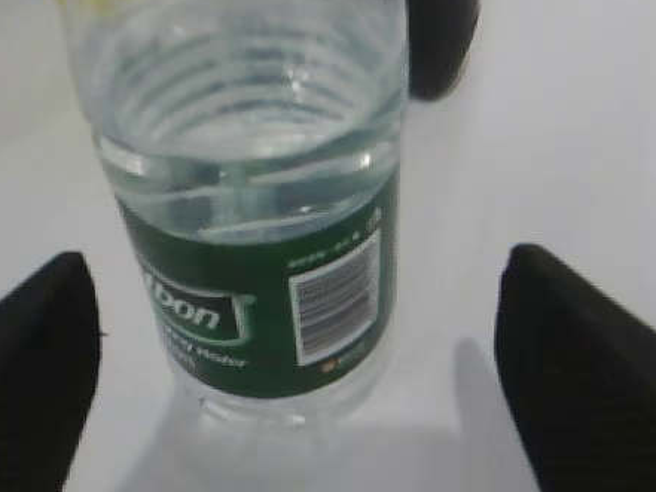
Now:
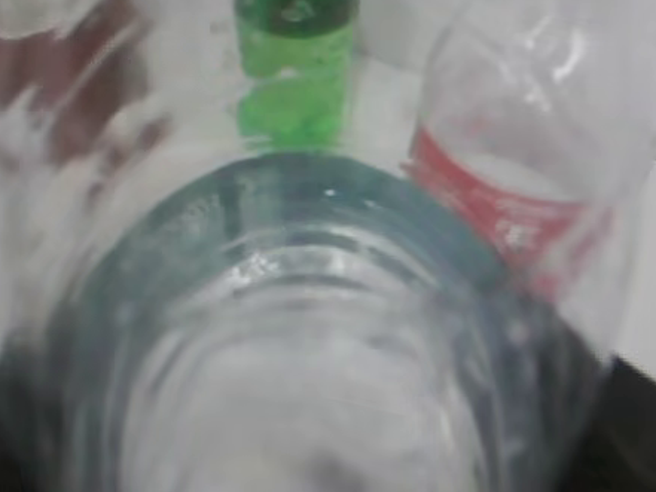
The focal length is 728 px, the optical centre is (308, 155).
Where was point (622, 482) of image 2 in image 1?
on the gripper
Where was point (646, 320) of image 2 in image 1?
out of view
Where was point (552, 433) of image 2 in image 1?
on the gripper
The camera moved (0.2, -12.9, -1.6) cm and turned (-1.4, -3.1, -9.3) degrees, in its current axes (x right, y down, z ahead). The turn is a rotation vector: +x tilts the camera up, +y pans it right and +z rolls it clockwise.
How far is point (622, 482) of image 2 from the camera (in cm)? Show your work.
Same point in image 1: it moves with the camera, so can't triangulate
Depth ≈ 6.1 cm
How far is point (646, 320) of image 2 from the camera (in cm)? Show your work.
Same point in image 1: out of view, so can't triangulate
Depth ≈ 31.4 cm
